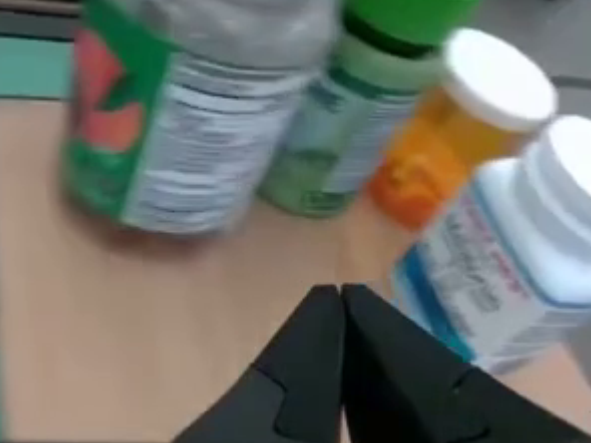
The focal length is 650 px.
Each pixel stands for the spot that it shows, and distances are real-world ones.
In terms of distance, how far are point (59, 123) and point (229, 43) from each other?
4.05 inches

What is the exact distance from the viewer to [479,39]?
0.734 ft

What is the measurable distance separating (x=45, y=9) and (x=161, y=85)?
1.187 ft

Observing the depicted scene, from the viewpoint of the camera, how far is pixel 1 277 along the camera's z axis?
0.177m

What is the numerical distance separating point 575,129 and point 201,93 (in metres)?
0.100

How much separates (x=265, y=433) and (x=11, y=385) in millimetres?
124

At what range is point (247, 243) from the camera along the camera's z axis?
0.216 metres

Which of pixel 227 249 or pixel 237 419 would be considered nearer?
pixel 237 419

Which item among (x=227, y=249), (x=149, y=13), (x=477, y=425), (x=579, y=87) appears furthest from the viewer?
(x=579, y=87)

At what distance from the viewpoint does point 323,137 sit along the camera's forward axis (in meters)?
0.203

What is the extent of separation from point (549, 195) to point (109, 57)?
11.4 cm

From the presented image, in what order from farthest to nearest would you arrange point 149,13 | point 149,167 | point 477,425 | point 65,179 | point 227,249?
point 227,249 → point 65,179 → point 149,167 → point 149,13 → point 477,425

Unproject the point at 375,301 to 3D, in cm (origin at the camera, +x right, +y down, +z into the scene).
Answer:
(1.2, 1.2, 9.7)

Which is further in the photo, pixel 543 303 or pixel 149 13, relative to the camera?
pixel 543 303

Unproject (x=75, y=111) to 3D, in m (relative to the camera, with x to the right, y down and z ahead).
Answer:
(-0.059, -0.029, 0.169)

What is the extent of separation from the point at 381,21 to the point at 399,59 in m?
0.014

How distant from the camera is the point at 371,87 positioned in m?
0.188

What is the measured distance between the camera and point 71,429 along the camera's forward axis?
15.9 centimetres

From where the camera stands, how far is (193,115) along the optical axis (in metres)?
0.151

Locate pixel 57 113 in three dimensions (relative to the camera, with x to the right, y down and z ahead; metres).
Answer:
(-0.082, -0.037, 0.219)

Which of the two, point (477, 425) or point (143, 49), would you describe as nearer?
point (477, 425)

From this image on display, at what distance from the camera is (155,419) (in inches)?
6.64

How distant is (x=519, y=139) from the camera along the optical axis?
216mm
